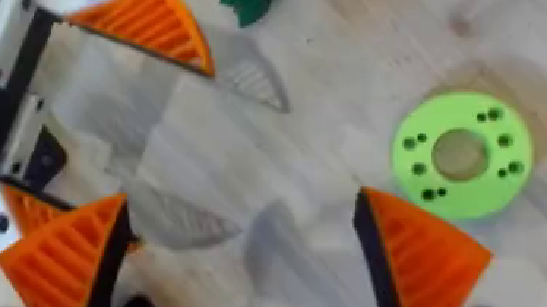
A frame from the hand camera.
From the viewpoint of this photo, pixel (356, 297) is 406 mm away.
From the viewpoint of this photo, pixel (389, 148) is 403 mm away.
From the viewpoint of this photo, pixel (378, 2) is 407 mm away.
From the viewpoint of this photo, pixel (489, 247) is 391 mm away.
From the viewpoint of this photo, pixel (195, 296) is 430 mm away.
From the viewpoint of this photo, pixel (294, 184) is 417 mm away.
